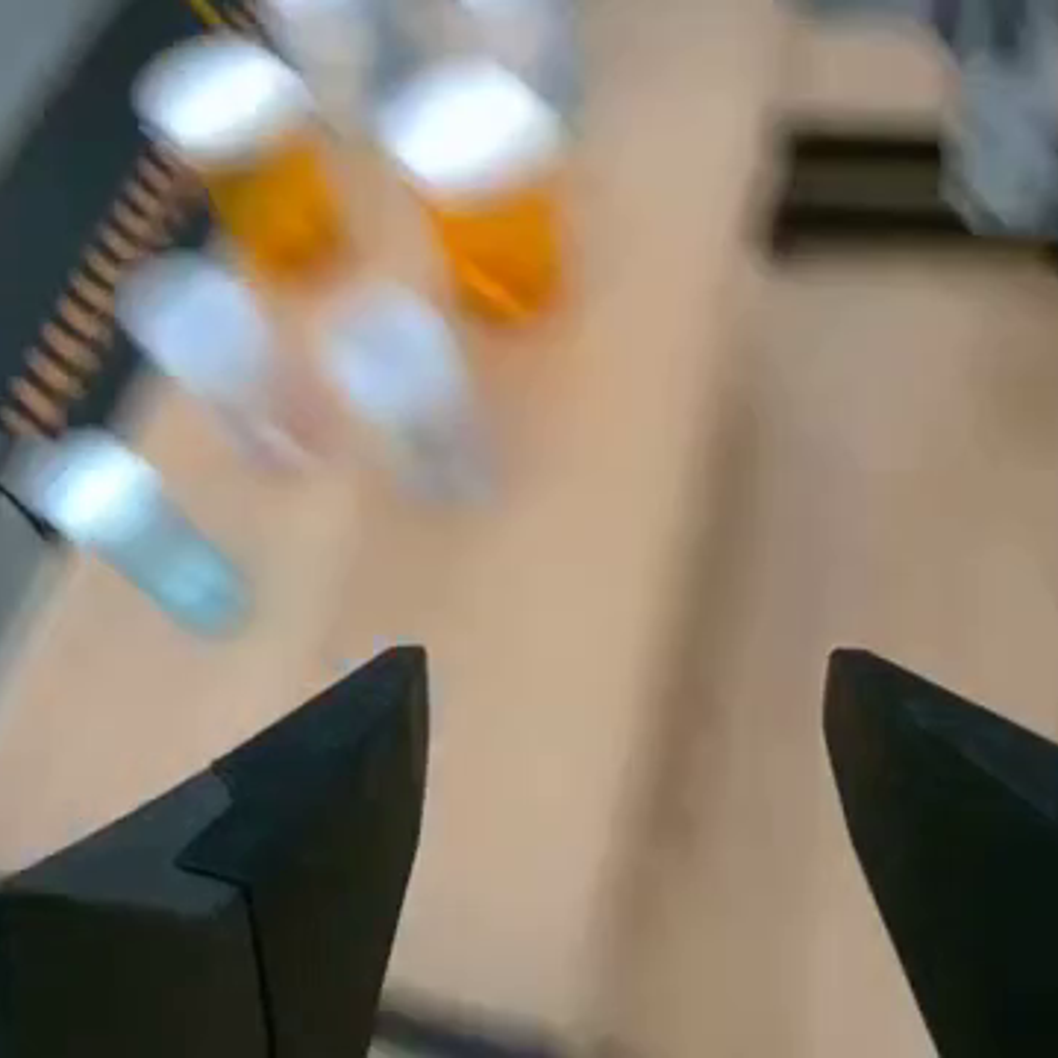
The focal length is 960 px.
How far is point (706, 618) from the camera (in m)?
0.41
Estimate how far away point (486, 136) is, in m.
0.26
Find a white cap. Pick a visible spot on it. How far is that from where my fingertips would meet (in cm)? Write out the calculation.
Where the fingertips would meet: at (633, 705), depth ≈ 11.0 cm
White cap: at (468, 127), depth ≈ 26.5 cm
Ahead = object depth − fingertip depth = 26.5 − 11.0 = 15.5 cm
Right of the fingertips ≈ -3.2 cm
Down from the fingertips ≈ -13.4 cm
Straight-line distance = √(ahead² + right² + down²) = √(15.5² + (-3.2)² + (-13.4)²) = 20.7 cm
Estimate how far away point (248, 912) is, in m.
0.06
